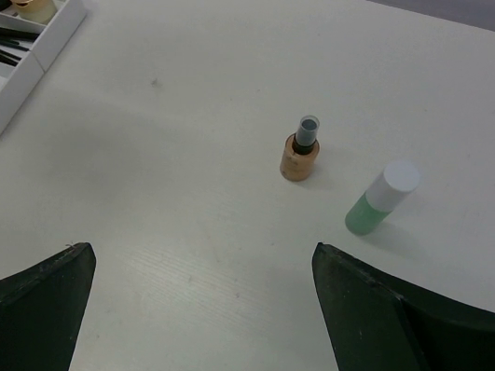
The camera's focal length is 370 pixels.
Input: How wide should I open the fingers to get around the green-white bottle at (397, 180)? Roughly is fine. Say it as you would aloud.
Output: Twenty-nine millimetres
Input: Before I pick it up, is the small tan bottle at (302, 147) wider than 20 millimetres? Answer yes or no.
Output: Yes
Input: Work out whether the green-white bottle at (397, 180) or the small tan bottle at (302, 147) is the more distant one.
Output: The small tan bottle
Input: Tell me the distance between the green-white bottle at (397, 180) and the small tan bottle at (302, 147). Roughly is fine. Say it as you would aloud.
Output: One hundred two millimetres
